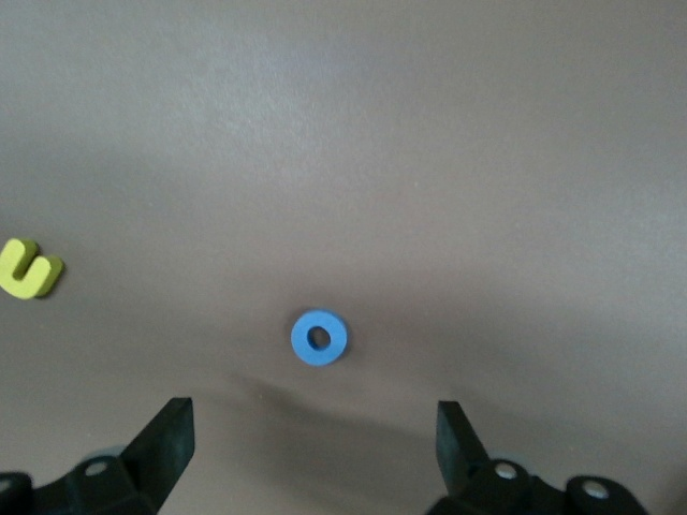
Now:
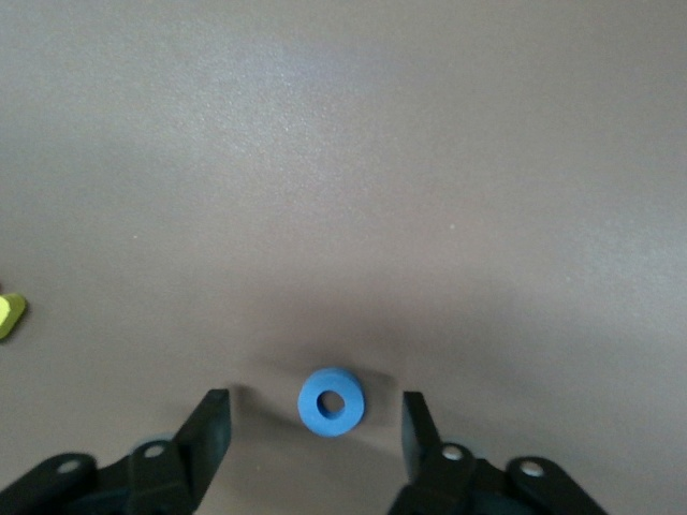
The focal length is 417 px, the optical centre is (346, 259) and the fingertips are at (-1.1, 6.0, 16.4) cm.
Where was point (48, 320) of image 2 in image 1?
[81, 278]
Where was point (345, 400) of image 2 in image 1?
[330, 334]
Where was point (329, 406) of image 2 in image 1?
[317, 339]
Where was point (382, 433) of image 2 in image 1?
[364, 364]
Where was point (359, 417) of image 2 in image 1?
[342, 349]
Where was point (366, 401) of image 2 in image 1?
[349, 335]
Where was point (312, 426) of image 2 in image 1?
[303, 356]
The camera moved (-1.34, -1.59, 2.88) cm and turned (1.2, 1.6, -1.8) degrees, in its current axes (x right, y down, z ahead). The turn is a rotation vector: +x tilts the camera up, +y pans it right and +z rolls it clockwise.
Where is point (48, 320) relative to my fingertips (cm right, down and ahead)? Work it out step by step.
In image 1: (81, 278)
Lens distortion: small
Corrected for the turn = (81, 278) rotated by (-1.2, -1.6, 1.8) degrees = (63, 279)
Shift in y = 279 − 320 = -41 px
Pixels from centre = 279 − 259 = 20 px
Depth = (focal length × move down − pixels from centre × move ahead) ÷ shift = (417 × (-1.59) − 20 × 2.88) ÷ (-41) = (-663.03 − 57.6) ÷ (-41) = -720.63 ÷ (-41) = 17.6 cm
Right of the camera = (x − centre x) × depth ÷ focal length = (48 − 346) × 17.6 ÷ 417 = -12.6 cm
Down from the camera = (y − centre y) × depth ÷ focal length = (320 − 259) × 17.6 ÷ 417 = 2.6 cm
Offset = (right, down, depth) − fingertips = (-12.6, 2.6, 17.6) − (-1.1, 6.0, 16.4) = (-11.5, -3.4, 1.2) cm
Between the fingers? no
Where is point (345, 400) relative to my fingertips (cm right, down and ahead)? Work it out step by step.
In image 1: (330, 334)
Lens distortion: small
Corrected for the turn = (330, 334) rotated by (-1.2, -1.6, 1.8) degrees = (316, 342)
Shift in y = 342 − 400 = -58 px
Pixels from centre = 342 − 259 = 83 px
Depth = (focal length × move down − pixels from centre × move ahead) ÷ shift = (417 × (-1.59) − 83 × 2.88) ÷ (-58) = (-663.03 − 239.04) ÷ (-58) = -902.07 ÷ (-58) = 15.6 cm
Right of the camera = (x − centre x) × depth ÷ focal length = (345 − 346) × 15.6 ÷ 417 = 0.0 cm
Down from the camera = (y − centre y) × depth ÷ focal length = (400 − 259) × 15.6 ÷ 417 = 5.3 cm
Offset = (right, down, depth) − fingertips = (0.0, 5.3, 15.6) − (-1.1, 6.0, 16.4) = (1.1, -0.7, -0.8) cm
Between the fingers? yes
